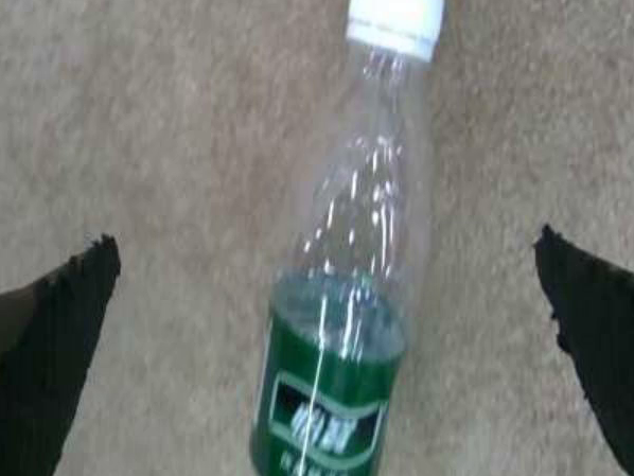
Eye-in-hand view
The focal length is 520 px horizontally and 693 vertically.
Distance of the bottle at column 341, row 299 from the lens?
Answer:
About 0.195 m
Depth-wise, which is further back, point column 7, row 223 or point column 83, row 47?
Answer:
Point column 7, row 223
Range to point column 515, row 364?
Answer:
About 0.237 m
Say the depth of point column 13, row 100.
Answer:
About 0.282 m
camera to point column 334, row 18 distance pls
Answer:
About 0.223 m
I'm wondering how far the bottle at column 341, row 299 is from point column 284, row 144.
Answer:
About 0.073 m
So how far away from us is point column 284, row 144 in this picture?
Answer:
About 0.242 m
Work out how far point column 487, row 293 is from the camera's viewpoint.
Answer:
About 0.233 m
